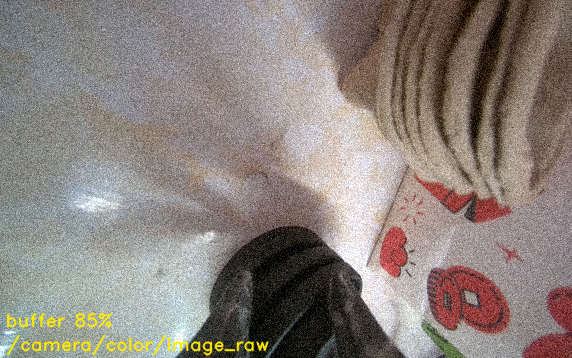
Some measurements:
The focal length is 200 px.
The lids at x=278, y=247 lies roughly 25 mm from the fingertips.
